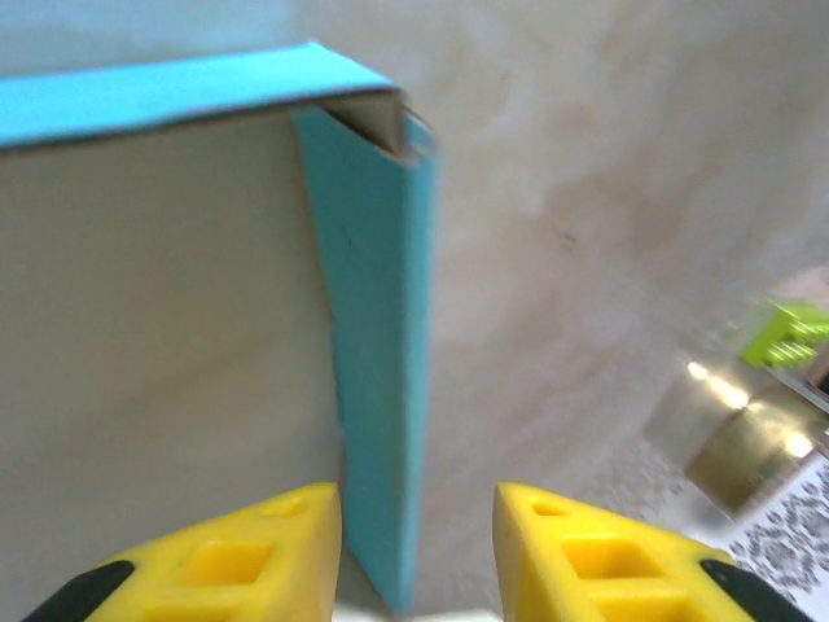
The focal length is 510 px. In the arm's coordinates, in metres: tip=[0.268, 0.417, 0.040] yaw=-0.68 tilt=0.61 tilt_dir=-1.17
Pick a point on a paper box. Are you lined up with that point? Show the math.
Paper box: at (156, 324)
Going straight down, the gripper lands at: (365, 430)
Error right in the picture ≈ -0.028 m
Error up in the picture ≈ 0.036 m
Picture right, in the arm's axes = (cos(yaw), sin(yaw)) = (cos(-0.68), sin(-0.68)) = (0.778, -0.629)
Picture up, in the arm's axes = (-sin(yaw), cos(yaw)) = (0.629, 0.778)
Move = error right × picture right + error up × picture up = -0.028 × (0.778, -0.629) + 0.036 × (0.629, 0.778) = (0.001, 0.046) m
Goal = tip + move = (0.268, 0.417) + (0.001, 0.046) = (0.269, 0.463) m
Distance to move = √(0.001² + 0.046²) = 0.046 m
Lined up (within 0.02 m)? 0.046 ≥ 0.02, so no
